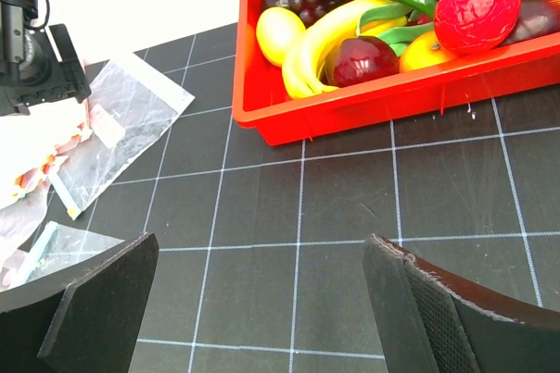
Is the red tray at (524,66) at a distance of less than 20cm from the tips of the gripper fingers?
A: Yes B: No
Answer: B
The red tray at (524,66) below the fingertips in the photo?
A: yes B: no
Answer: B
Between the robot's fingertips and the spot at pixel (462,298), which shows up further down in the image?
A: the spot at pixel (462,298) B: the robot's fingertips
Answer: A
